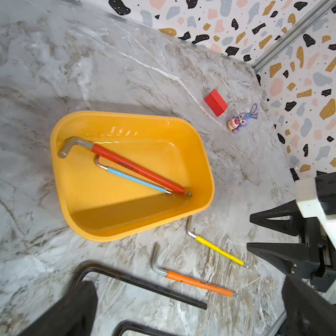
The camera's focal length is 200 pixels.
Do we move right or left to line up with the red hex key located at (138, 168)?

left

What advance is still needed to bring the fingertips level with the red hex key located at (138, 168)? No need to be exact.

24 cm

